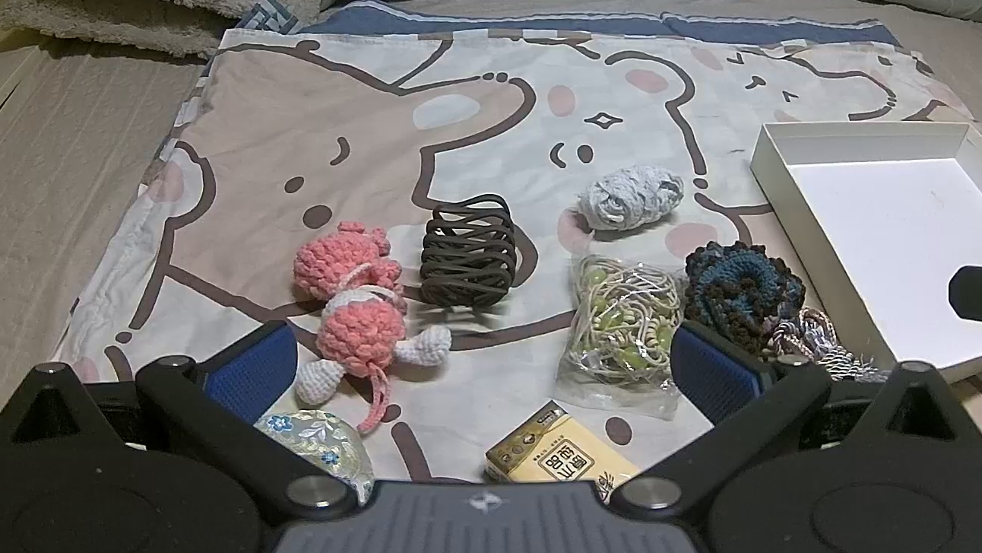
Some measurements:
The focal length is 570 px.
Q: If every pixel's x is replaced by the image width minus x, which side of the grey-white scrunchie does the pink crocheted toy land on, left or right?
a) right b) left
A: a) right
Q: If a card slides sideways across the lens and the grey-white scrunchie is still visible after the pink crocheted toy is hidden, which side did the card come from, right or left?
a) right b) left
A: b) left
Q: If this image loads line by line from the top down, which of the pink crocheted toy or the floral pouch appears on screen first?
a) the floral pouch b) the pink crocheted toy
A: b) the pink crocheted toy
